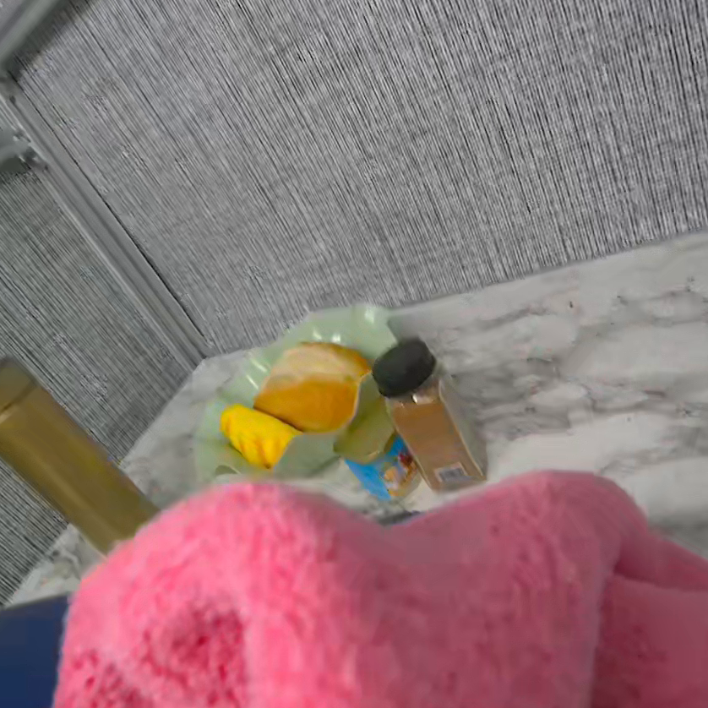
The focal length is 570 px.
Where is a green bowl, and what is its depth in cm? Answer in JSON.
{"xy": [352, 325], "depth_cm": 59.6}
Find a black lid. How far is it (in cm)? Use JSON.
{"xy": [403, 367], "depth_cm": 37.6}
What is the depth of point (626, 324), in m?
0.461
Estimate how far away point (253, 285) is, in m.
0.835
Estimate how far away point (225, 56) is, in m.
0.625
